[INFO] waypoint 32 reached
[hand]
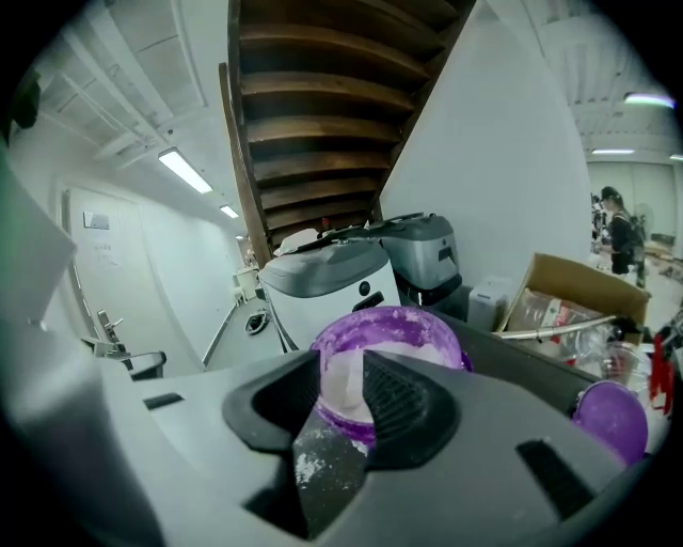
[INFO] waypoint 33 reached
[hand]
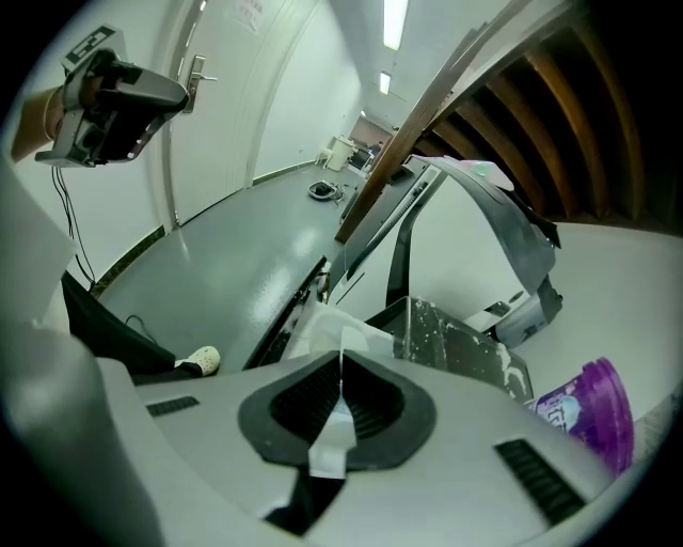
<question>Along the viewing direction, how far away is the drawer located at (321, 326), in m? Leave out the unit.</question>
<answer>0.166</answer>
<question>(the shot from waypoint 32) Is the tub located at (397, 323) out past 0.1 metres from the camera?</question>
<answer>yes</answer>
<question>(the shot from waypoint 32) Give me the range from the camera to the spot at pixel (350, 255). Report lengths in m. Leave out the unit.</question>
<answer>0.536</answer>
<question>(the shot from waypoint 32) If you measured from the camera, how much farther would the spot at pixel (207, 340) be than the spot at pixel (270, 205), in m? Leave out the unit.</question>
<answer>0.681</answer>
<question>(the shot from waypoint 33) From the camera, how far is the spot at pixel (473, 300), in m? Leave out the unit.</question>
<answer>0.336</answer>
